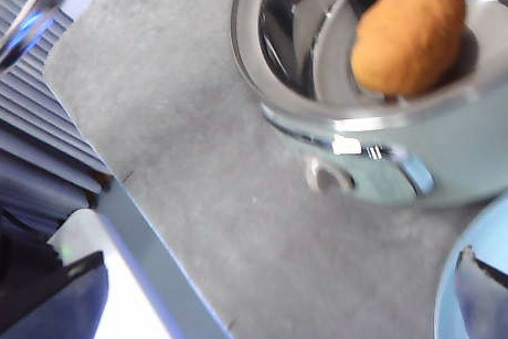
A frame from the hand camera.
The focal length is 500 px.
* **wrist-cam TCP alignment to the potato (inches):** right 3.1 and up 1.6
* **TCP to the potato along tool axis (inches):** 8.0
